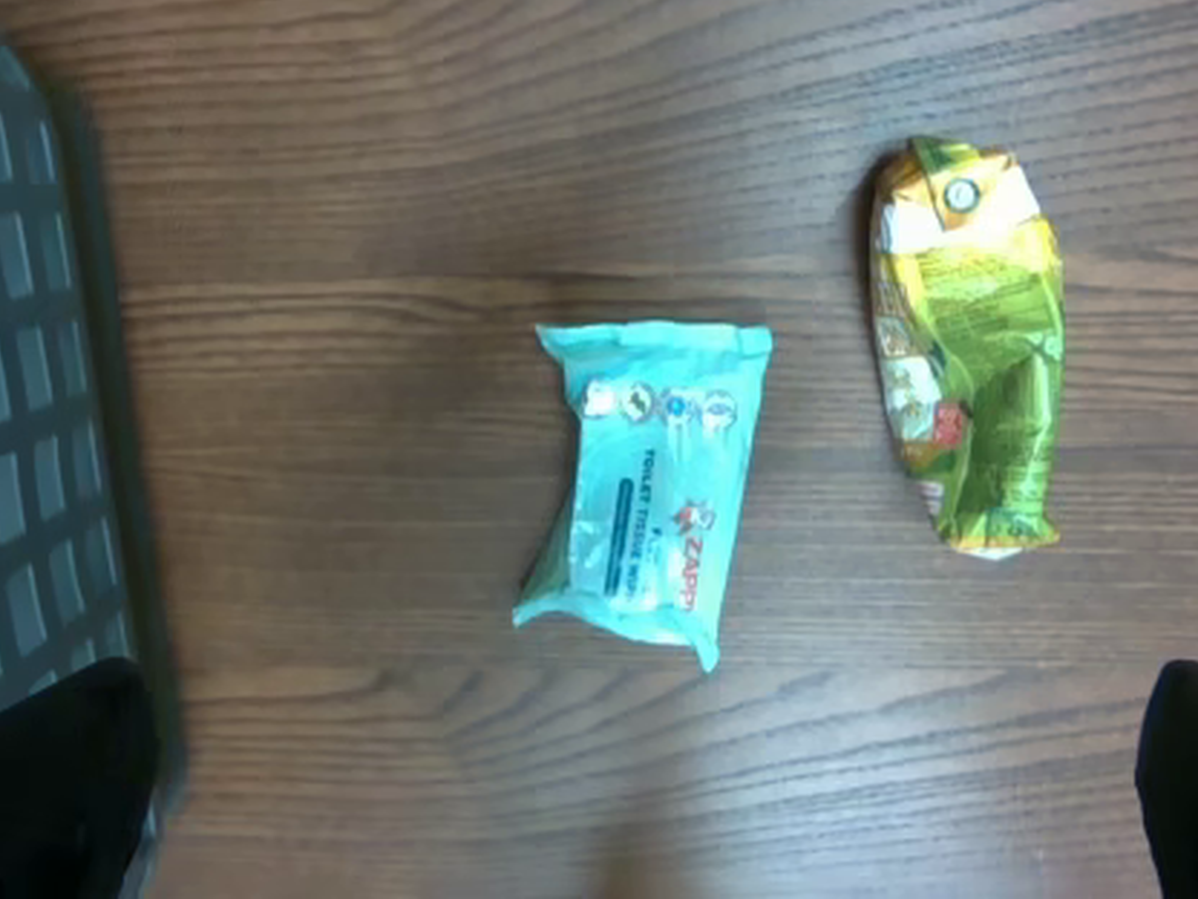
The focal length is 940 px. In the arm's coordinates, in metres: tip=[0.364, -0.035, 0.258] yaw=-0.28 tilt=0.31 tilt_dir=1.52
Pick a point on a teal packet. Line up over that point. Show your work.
Teal packet: at (663, 378)
Going straight down, the gripper lands at: (677, 370)
Offset right in the picture ≈ -0.004 m
Offset up in the picture ≈ -0.003 m
Picture right, in the arm's axes = (cos(yaw), sin(yaw)) = (cos(-0.28), sin(-0.28)) = (0.961, -0.276)
Picture up, in the arm's axes = (-sin(yaw), cos(yaw)) = (0.276, 0.961)
Move = offset right · picture right + offset up · picture up = -0.004 · (0.961, -0.276) + (-0.003) · (0.276, 0.961) = (-0.005, -0.002) m
New position = tip + move = (0.364, -0.035) + (-0.005, -0.002) = (0.359, -0.037) m
Distance to move = √((-0.005)² + (-0.002)²) = 0.005 m
Lined up already (within 0.02 m)? 0.005 < 0.02, so yes
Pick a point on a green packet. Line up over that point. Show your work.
Green packet: at (963, 240)
Going straight down, the gripper lands at: (677, 370)
Offset right in the picture ≈ 0.088 m
Offset up in the picture ≈ 0.048 m
Picture right, in the arm's axes = (cos(yaw), sin(yaw)) = (cos(-0.28), sin(-0.28)) = (0.961, -0.276)
Picture up, in the arm's axes = (-sin(yaw), cos(yaw)) = (0.276, 0.961)
Move = offset right · picture right + offset up · picture up = 0.088 · (0.961, -0.276) + 0.048 · (0.276, 0.961) = (0.098, 0.022) m
New position = tip + move = (0.364, -0.035) + (0.098, 0.022) = (0.462, -0.013) m
Distance to move = √(0.098² + 0.022²) = 0.100 m
Lined up already (within 0.02 m)? 0.100 ≥ 0.02, so no
